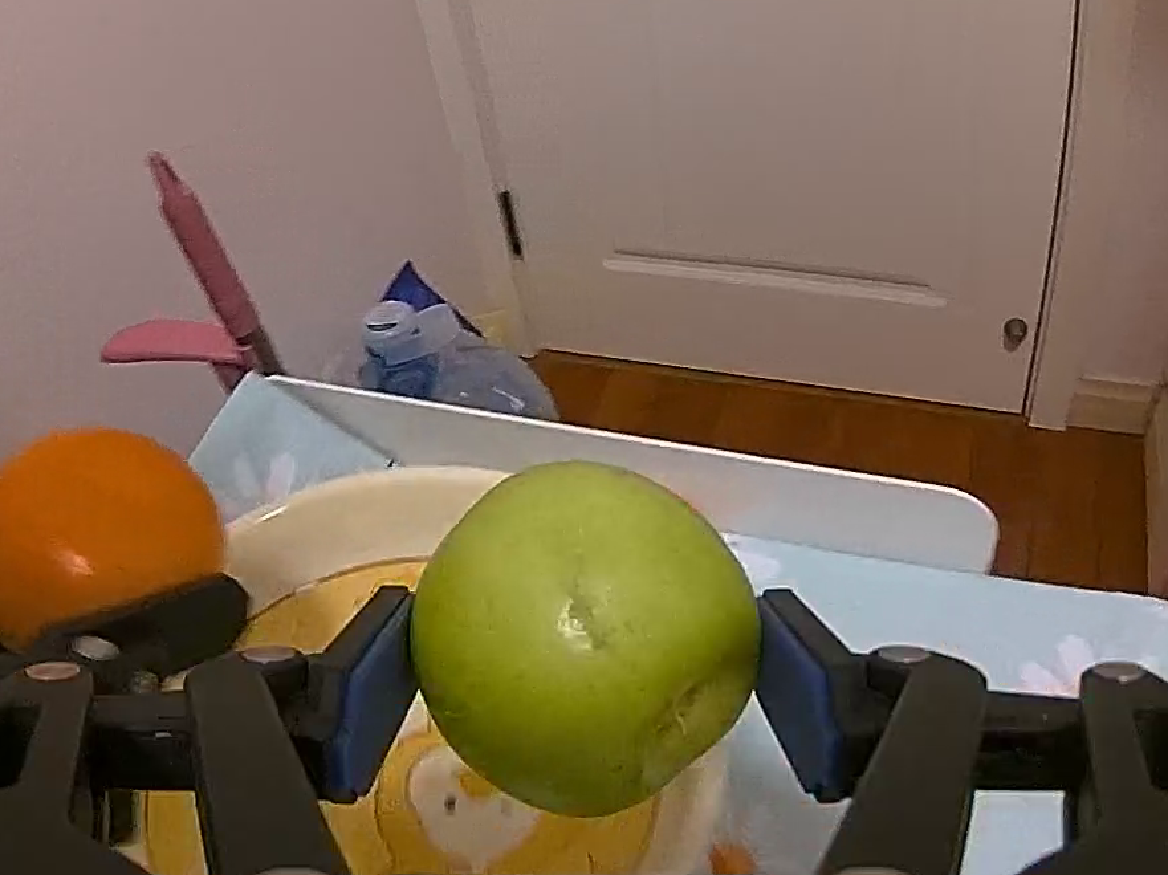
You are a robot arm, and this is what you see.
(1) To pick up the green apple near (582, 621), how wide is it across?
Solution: About 1.8 in
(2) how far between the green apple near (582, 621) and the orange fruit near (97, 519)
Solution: About 4.5 in
